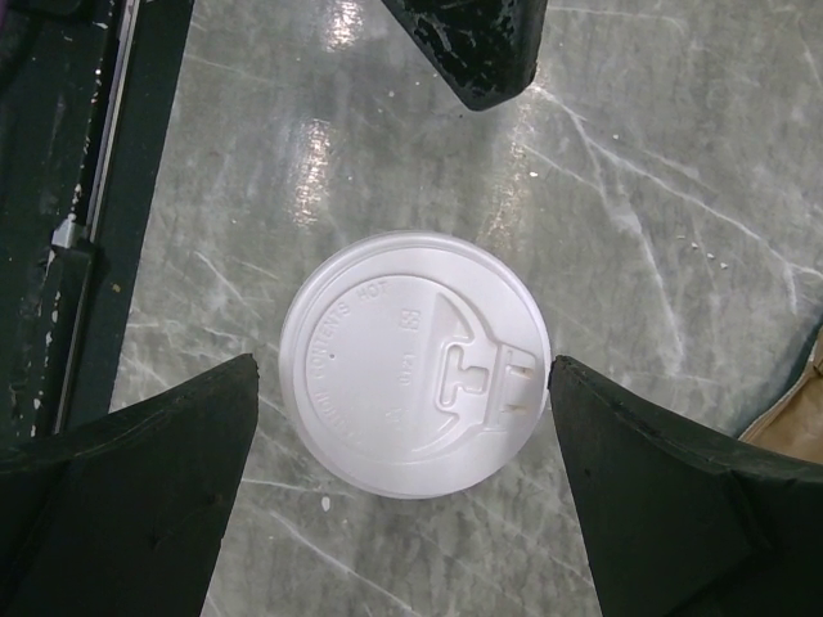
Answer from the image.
The white lid — how far ahead of the fingertips along the approach axis?
Answer:
0.9cm
Work out how far left or right the white lid is from the claw.
Answer:
0.4cm right
